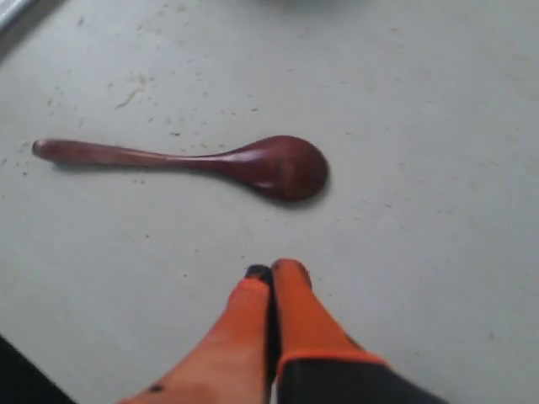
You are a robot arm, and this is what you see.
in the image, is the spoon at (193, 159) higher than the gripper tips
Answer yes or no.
yes
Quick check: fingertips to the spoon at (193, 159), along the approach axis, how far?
14.8 cm
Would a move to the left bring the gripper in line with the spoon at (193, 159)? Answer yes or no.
yes
